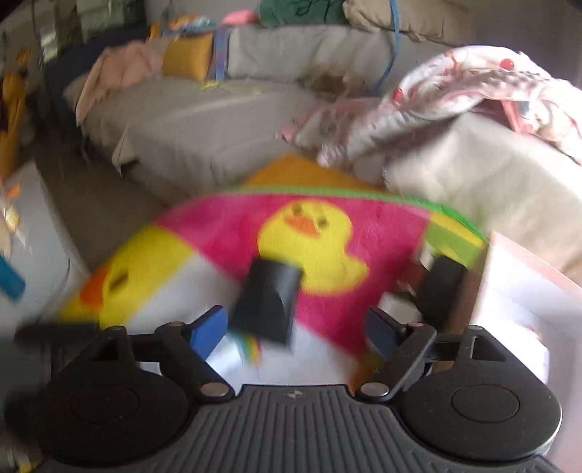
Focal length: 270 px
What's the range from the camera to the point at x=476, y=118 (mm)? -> Its depth is about 258 millimeters.
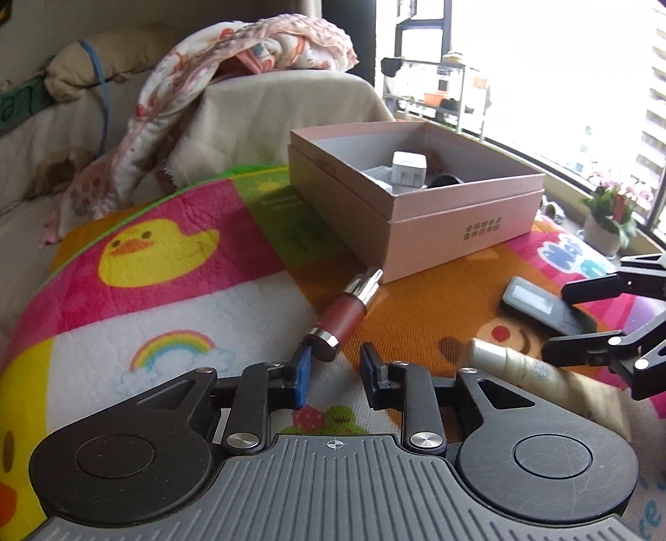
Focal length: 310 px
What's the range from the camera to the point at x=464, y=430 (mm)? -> Its depth is about 71 millimeters.
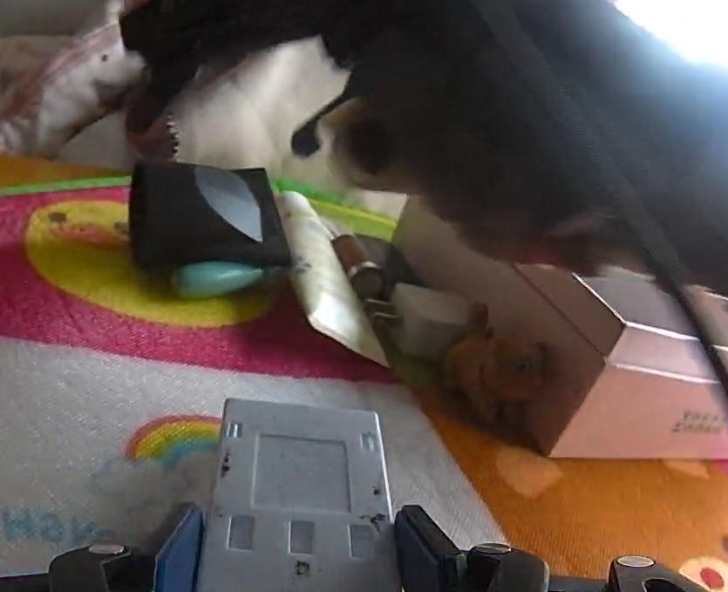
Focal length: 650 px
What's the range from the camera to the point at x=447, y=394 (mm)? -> Its depth is about 283 millimeters.
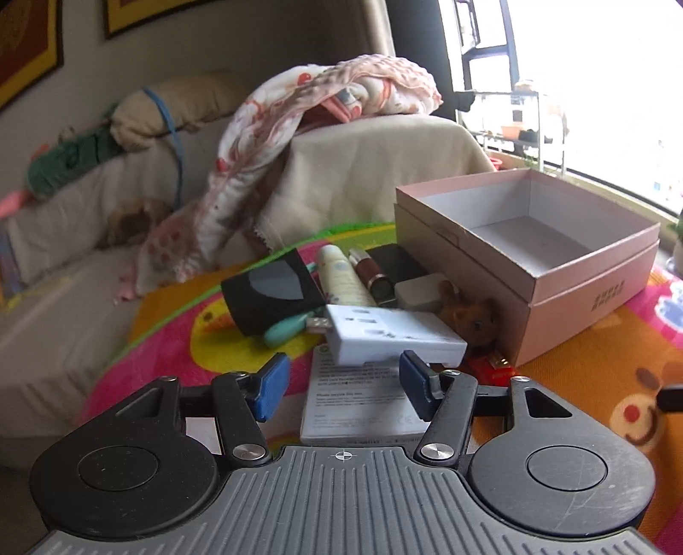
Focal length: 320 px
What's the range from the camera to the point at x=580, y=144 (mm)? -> Its depth is about 1696 millimeters.
